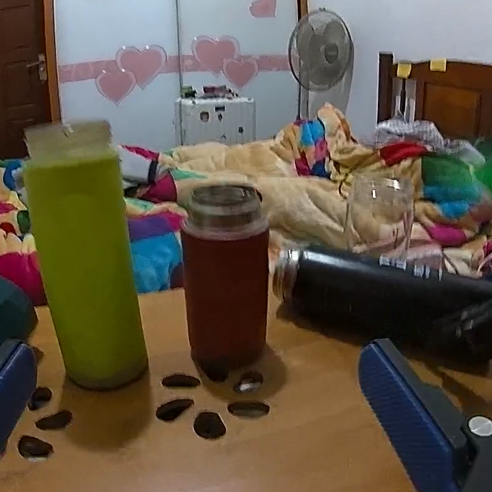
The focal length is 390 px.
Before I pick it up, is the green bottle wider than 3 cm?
Yes.
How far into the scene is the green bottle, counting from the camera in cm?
Around 20.7 cm.
